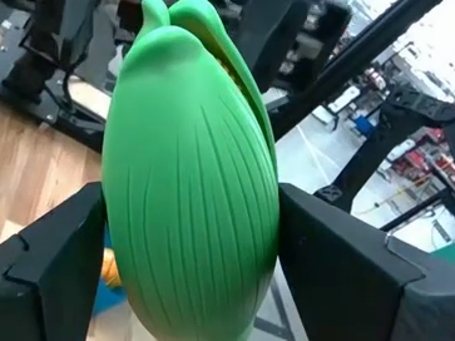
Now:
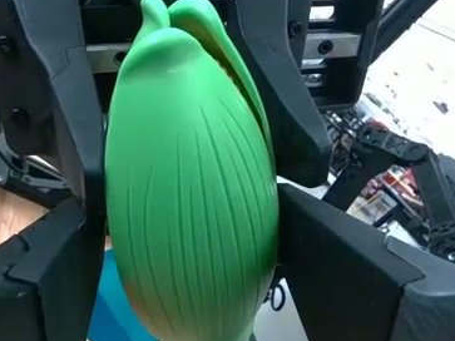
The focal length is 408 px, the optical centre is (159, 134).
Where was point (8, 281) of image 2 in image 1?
on the gripper
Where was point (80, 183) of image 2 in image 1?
moved
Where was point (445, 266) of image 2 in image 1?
on the gripper
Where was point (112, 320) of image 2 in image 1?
hidden
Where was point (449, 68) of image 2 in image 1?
out of view
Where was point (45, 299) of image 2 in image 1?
on the gripper
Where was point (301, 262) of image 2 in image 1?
on the gripper
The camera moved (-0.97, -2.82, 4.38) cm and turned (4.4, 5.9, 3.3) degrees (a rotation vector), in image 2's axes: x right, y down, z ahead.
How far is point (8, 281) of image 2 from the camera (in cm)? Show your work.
In image 1: it moves with the camera, so can't triangulate
Depth by eye: about 5.8 cm
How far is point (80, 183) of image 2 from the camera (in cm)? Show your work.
In image 1: it moved, so can't triangulate
Depth by eye: about 9.1 cm
